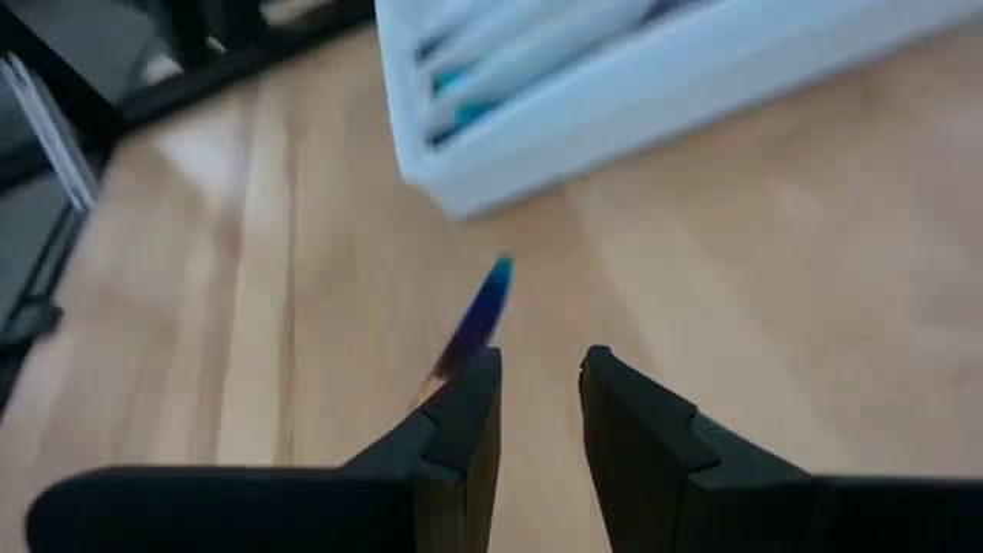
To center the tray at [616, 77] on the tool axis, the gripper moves 6.1 cm right and 6.5 cm up.
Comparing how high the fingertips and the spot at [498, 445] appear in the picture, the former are higher.
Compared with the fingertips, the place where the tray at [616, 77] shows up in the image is higher.
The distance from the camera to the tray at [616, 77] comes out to 29.1 cm.
